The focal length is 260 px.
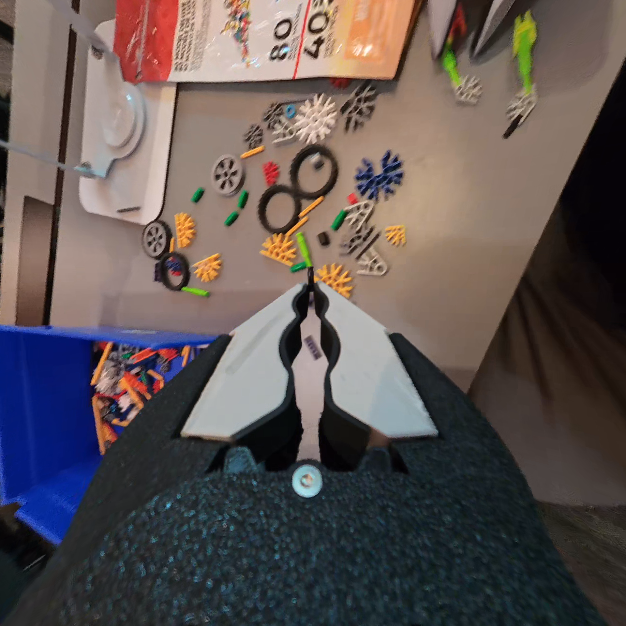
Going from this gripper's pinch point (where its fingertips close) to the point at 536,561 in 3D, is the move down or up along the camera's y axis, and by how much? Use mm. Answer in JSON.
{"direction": "down", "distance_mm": 57}

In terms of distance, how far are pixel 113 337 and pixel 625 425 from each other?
0.434m

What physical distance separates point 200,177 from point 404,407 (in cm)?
31.5

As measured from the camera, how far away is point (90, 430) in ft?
1.234

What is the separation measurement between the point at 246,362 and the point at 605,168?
27.8 centimetres

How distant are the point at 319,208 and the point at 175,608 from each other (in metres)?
0.242

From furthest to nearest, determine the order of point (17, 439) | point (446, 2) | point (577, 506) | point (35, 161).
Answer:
point (577, 506) → point (35, 161) → point (17, 439) → point (446, 2)

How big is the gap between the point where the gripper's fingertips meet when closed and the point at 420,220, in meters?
0.113

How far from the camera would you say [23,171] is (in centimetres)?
43.1

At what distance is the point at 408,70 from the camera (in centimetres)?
19.9

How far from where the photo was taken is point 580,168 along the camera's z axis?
20.7cm

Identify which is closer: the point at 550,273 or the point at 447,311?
the point at 447,311

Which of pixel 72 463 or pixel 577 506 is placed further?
pixel 577 506

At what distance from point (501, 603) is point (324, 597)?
0.025 meters

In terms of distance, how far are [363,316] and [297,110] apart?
0.228m

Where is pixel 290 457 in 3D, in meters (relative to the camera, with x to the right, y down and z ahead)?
(-0.022, 0.144, 0.262)

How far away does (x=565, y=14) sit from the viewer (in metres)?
0.162

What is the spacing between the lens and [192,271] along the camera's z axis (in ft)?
0.988

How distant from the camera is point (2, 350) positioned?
29.8cm

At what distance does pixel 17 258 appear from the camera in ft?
1.511

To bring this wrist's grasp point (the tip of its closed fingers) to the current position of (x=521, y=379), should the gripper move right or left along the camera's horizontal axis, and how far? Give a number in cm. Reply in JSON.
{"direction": "right", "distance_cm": 20.8}

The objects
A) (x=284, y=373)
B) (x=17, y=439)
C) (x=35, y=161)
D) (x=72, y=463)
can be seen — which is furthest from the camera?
(x=35, y=161)

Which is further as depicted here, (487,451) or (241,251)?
(241,251)

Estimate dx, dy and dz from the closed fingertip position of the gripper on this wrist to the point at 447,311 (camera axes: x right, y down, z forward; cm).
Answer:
(10.2, 1.4, 4.9)

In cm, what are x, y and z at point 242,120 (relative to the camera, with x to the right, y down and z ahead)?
(-6.9, -19.0, 25.9)

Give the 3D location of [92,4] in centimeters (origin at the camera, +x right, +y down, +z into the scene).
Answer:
(-28.0, -39.2, 33.3)

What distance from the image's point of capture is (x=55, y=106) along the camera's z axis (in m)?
0.381
